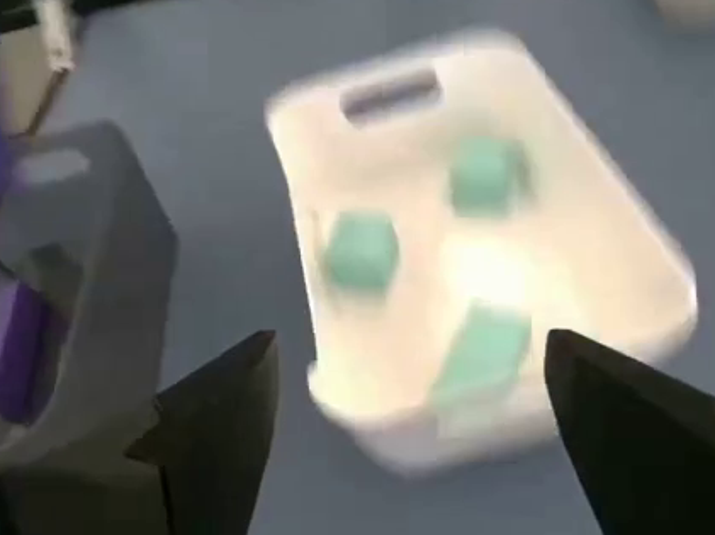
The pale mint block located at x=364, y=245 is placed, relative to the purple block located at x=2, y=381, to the right in this shot.
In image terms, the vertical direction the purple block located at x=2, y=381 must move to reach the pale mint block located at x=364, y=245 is up.
